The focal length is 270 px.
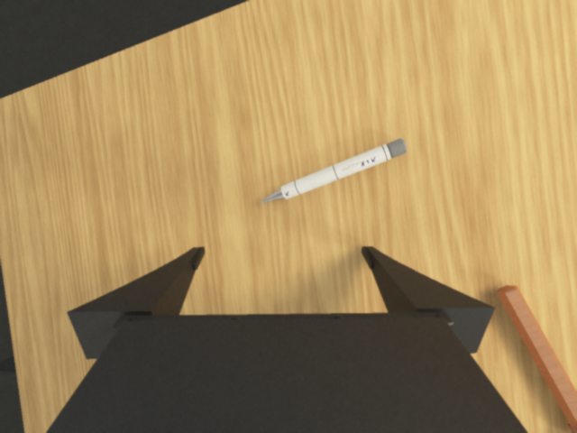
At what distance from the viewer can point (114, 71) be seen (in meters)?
0.208

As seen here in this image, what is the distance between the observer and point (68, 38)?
1.251 m

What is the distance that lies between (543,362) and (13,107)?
16.60 inches

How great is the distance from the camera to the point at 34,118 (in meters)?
0.238

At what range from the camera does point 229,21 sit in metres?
0.177

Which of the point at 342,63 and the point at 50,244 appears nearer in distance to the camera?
the point at 342,63

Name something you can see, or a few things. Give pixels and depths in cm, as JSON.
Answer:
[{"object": "pen", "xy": [340, 170], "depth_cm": 15.2}, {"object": "hex key", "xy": [541, 352], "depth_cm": 12.8}]

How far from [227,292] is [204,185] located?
0.076m

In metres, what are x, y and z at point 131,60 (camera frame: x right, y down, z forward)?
(-0.118, -0.116, 0.203)

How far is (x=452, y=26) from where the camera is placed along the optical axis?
13.9cm

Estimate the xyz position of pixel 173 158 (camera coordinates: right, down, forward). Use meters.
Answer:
(-0.083, -0.042, 0.196)

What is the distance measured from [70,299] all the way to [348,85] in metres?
0.280

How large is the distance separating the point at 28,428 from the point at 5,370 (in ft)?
3.814

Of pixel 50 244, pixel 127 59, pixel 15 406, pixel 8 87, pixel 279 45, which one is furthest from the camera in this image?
pixel 15 406

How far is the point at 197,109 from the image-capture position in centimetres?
18.7

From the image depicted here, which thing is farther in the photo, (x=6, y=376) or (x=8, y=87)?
(x=8, y=87)

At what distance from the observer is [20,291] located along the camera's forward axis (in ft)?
0.842

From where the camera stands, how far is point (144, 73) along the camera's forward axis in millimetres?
200
